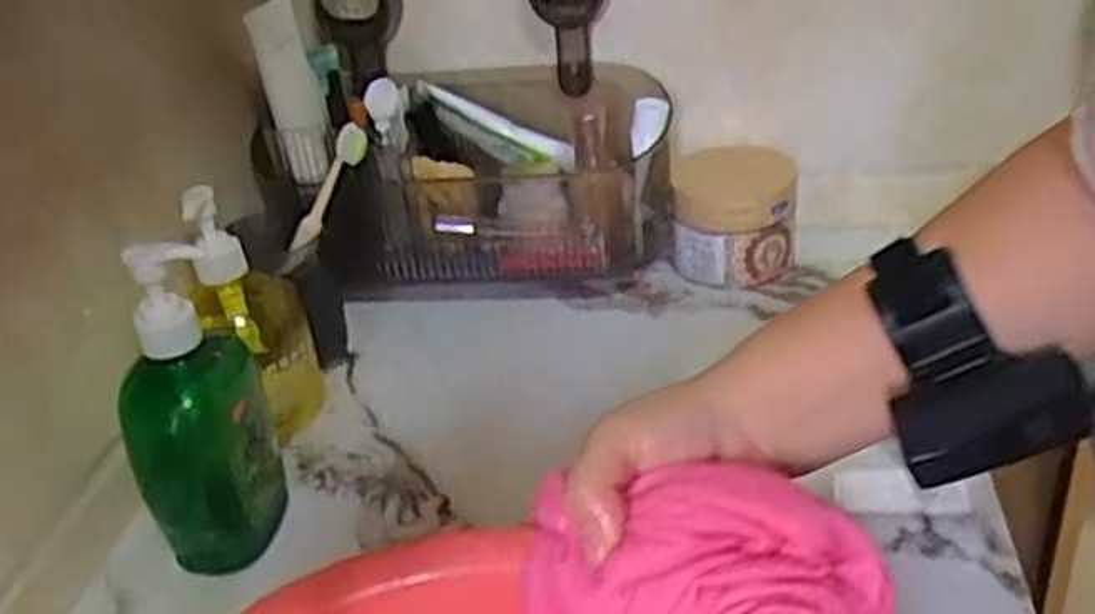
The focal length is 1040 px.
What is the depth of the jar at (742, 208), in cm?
80.9
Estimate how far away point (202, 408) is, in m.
0.531
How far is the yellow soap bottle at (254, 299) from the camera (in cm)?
68.0
